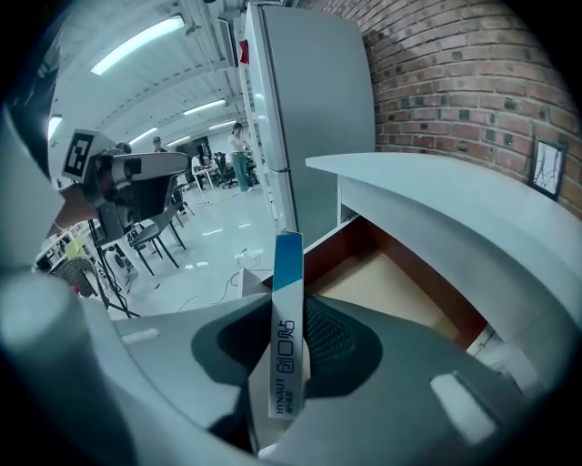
[request] How far does the camera sit from the point at 333,130?
[reply] 20.4 inches.
[request] Can you tell how far the point at 185,252 is from the camera?
[reply] 50.0 inches.
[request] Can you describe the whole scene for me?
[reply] A gripper holds a slim white and blue box in front of an open drawer under a white countertop. A tall grey cabinet that looks like a refrigerator stands by a brick wall. On the left, a bright room with a shiny floor has chairs, equipment and a few people in the distance.
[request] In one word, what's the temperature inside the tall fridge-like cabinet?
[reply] Unknown
[request] Could you check if the plaster box at pixel 287,272 is closer to the camera than 2 inches?
[reply] No.
[request] Straight-line distance, the plaster box at pixel 287,272 to the point at 303,144?
[reply] 22.5 inches.
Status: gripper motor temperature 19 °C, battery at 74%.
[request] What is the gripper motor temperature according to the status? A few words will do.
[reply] 19 °C
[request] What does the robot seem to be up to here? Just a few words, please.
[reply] Moving a small box by a drawer
